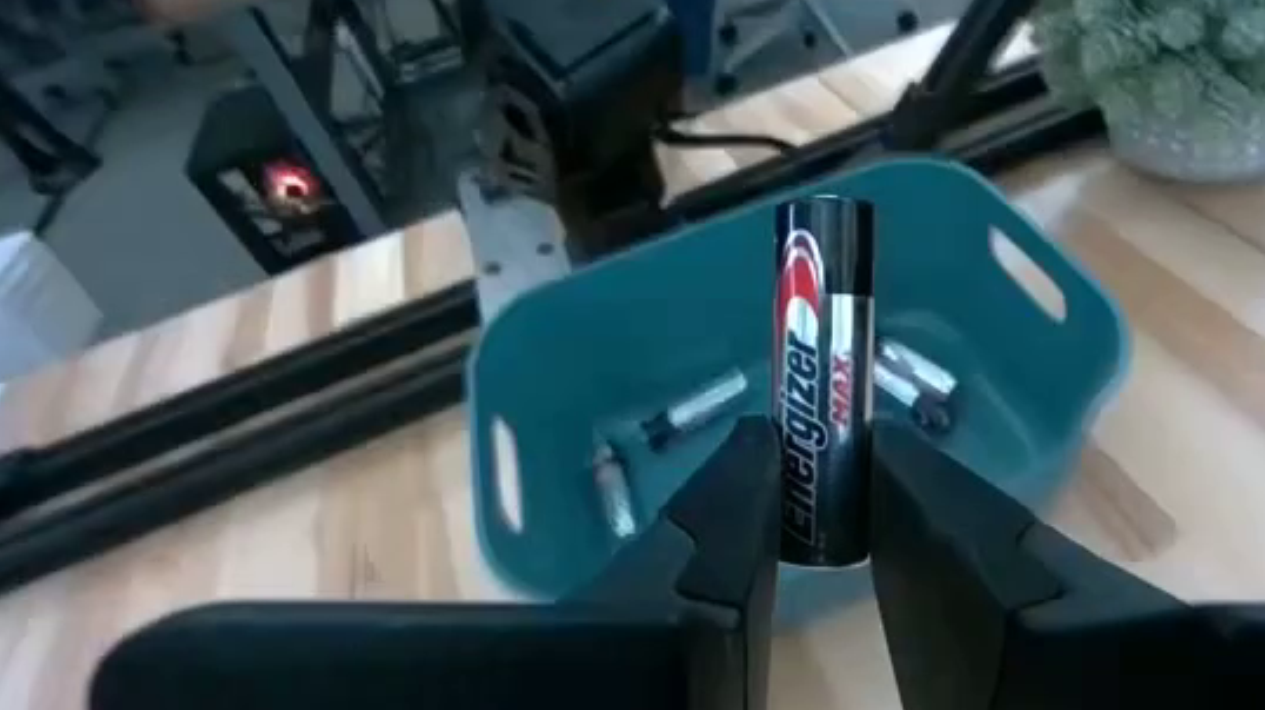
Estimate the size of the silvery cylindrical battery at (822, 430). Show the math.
Real span ≈ 4.8 cm
Opposite edges: (822, 196), (822, 565)
Span in the image = 565 - 196 = 369 px
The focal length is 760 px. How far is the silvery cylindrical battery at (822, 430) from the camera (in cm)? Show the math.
Distance from the camera = focal length × real span / span in the image = 760 × 4.8 / 369 = 9.9 cm
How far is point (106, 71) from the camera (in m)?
3.72
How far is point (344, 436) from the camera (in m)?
0.36
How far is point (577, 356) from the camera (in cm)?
31.2
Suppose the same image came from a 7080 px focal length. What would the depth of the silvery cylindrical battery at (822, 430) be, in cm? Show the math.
Distance from the camera = focal length × real span / span in the image = 7080 × 4.8 / 369 = 92.1 cm
